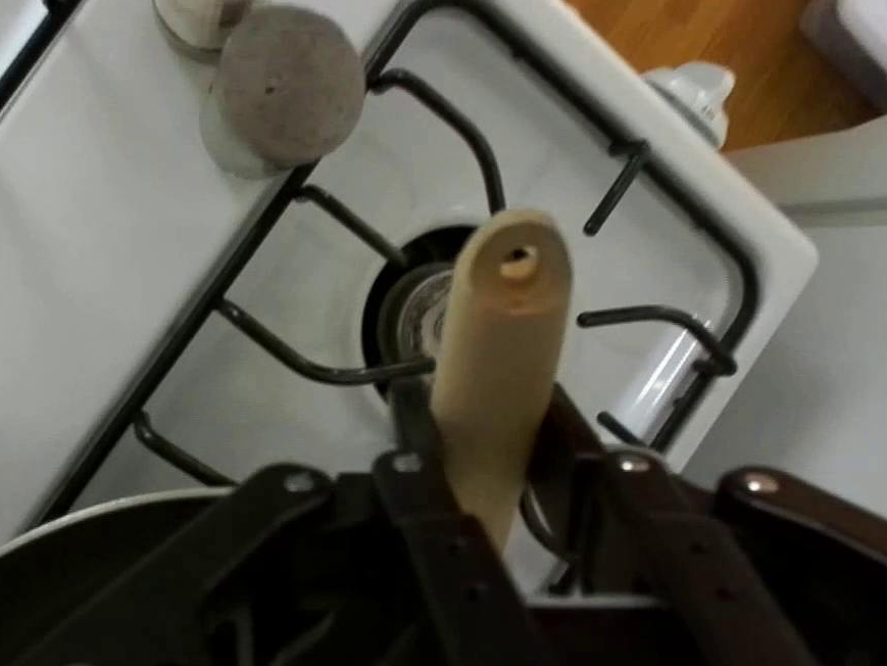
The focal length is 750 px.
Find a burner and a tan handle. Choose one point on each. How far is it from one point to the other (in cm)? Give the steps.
Burner: at (408, 289), depth ≈ 35.3 cm
Tan handle: at (508, 299), depth ≈ 13.0 cm
Gap across the image ≈ 2.1 cm
Depth gap = 35.3 − 13.0 = 22.3 cm
Total distance = √(gap across the image² + depth gap²) = √(2.1² + 22.3²) = 22.4 cm
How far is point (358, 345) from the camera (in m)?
0.355
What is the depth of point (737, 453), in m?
0.465
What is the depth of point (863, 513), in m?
0.113
